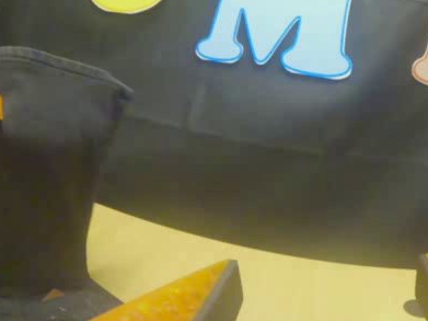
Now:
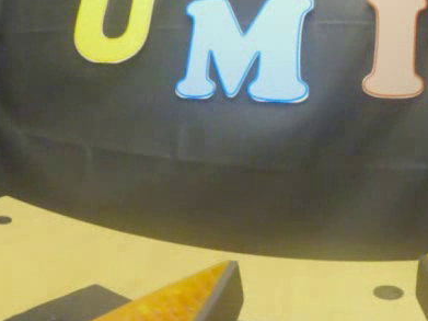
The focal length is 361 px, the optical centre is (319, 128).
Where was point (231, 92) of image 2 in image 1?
[261, 59]
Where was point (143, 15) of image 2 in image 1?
out of view
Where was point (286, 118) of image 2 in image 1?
[321, 96]
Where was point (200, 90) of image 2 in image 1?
[225, 53]
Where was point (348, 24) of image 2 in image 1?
out of view
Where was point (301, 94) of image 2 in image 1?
[342, 71]
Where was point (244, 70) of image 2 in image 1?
[279, 36]
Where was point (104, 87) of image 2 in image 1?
[114, 39]
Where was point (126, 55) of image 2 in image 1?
[144, 6]
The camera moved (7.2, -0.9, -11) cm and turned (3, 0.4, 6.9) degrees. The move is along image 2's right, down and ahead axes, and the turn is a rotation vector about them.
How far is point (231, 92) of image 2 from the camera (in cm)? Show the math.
In image 1: (261, 59)
Lens distortion: too large to triangulate
Depth ≈ 88.5 cm
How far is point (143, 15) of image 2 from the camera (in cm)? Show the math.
In image 1: out of view, so can't triangulate
Depth ≈ 92.1 cm
